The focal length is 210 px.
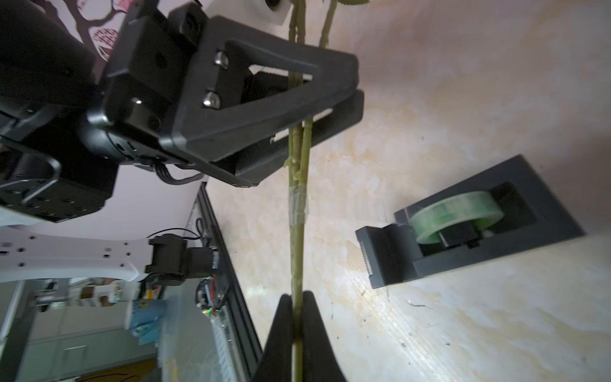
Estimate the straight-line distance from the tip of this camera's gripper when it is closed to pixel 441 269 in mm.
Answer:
95

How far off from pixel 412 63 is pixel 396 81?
0.02 metres

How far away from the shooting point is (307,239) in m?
0.30

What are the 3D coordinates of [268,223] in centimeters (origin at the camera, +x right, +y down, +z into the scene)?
(-5.3, 6.6, 38.7)

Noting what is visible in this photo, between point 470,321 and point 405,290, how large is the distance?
48 mm

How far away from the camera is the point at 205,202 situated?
2.183ft

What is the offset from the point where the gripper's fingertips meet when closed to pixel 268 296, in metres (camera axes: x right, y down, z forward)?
(-0.049, 0.120, 0.254)

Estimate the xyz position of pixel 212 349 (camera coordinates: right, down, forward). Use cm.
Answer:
(-18.5, 33.5, 46.3)

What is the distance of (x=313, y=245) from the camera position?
0.959 ft

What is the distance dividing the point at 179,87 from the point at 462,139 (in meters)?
0.22

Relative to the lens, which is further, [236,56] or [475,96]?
[475,96]

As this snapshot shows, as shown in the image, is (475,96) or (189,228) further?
(189,228)

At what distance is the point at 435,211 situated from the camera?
12.8 centimetres

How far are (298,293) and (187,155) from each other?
7.6 cm

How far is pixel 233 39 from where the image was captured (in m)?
0.10

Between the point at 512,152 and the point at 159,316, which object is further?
the point at 159,316

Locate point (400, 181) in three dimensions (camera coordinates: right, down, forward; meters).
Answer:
(0.105, -0.002, 0.218)

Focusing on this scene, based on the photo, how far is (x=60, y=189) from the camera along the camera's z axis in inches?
5.84

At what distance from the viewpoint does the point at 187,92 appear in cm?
9.9

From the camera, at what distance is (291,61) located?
99 millimetres

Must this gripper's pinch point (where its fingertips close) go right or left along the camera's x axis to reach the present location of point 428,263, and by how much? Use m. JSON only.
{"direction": "right", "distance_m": 0.083}

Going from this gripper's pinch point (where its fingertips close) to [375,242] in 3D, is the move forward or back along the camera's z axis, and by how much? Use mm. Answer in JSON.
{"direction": "forward", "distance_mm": 75}

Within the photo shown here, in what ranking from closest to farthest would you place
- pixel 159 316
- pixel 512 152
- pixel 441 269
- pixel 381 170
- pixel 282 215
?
pixel 441 269, pixel 512 152, pixel 381 170, pixel 282 215, pixel 159 316

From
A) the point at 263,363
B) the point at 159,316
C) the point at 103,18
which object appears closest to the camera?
the point at 263,363

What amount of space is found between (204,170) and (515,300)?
216 millimetres

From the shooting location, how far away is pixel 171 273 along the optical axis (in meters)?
0.42

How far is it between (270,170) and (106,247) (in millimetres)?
395
